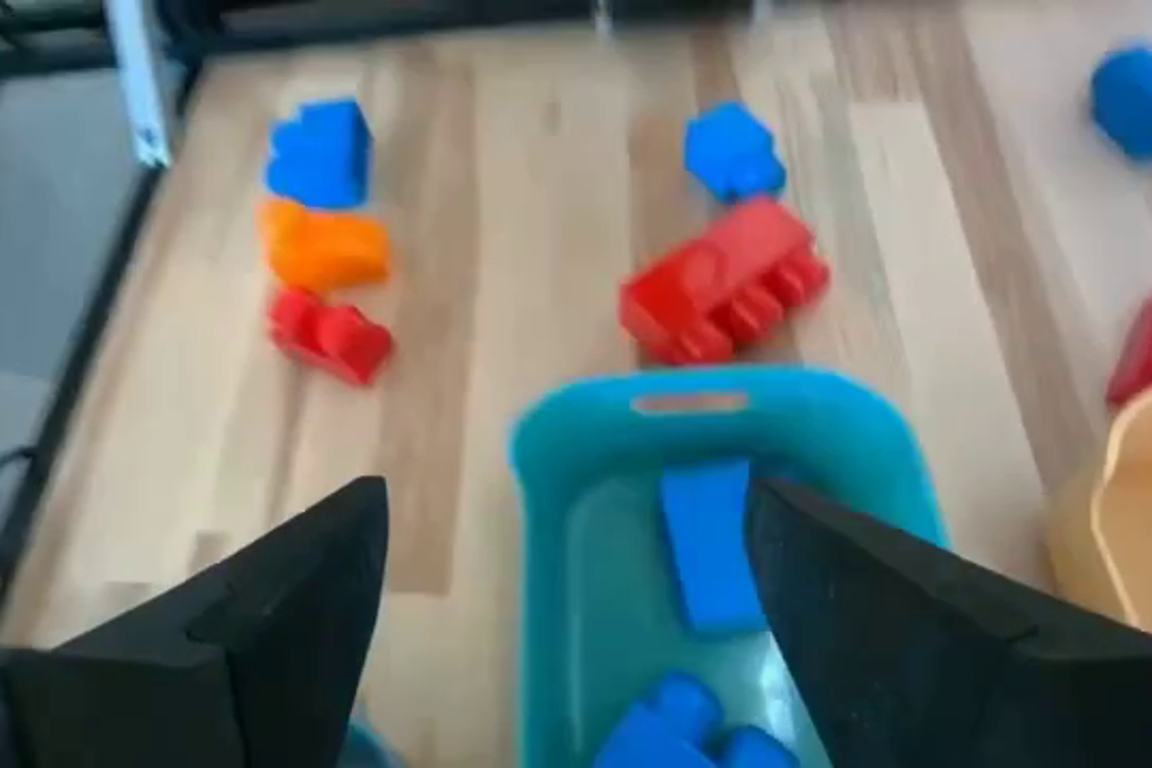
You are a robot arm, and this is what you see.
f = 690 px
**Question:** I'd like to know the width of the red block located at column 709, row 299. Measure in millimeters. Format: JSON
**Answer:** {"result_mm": 59}

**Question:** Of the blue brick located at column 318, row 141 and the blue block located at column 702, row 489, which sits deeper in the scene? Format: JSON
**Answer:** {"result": "blue brick"}

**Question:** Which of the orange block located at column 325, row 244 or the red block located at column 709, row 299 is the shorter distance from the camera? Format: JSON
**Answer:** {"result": "red block"}

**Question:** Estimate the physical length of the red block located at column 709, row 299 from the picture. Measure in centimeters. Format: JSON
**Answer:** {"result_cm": 10.1}

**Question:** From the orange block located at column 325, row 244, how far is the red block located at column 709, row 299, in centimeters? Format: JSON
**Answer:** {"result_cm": 20.9}

